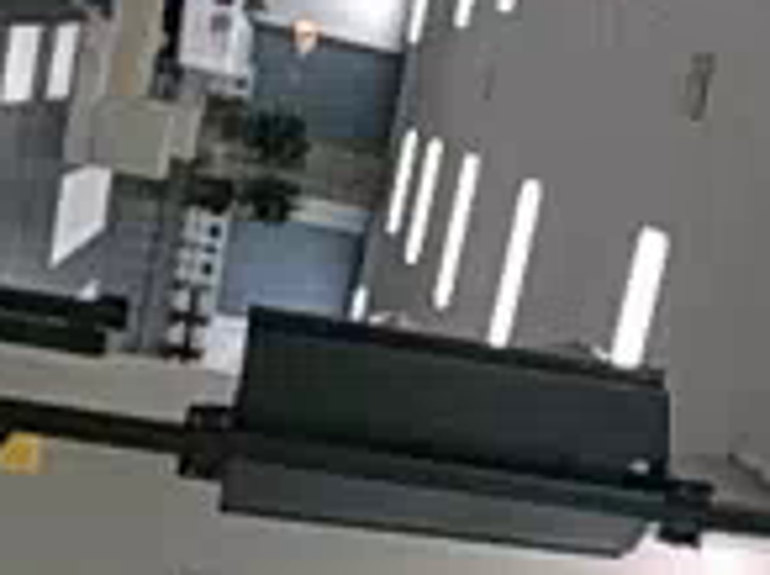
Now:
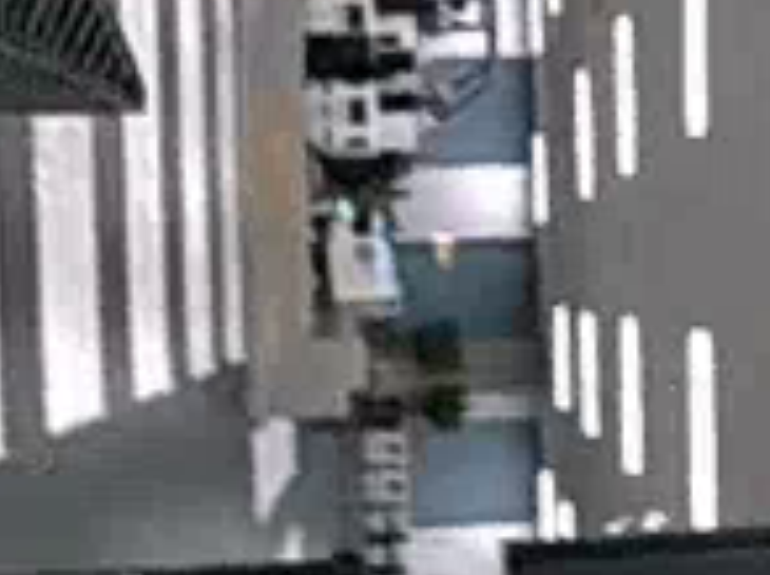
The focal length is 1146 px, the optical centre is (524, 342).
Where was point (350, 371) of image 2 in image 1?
[181, 139]
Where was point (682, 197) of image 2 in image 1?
[548, 46]
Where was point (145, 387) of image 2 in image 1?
out of view
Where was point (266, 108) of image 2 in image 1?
out of view
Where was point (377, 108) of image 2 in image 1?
out of view
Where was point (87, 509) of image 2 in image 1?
out of view
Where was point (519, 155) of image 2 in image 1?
out of view
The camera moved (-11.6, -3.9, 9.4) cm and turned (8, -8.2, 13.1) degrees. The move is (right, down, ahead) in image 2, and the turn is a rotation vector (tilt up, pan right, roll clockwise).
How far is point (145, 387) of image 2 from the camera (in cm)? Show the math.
Match in image 1: out of view, so can't triangulate
Estimated depth ≈ 408.1 cm
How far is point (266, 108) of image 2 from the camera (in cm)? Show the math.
Match in image 1: out of view, so can't triangulate
Estimated depth ≈ 677.8 cm
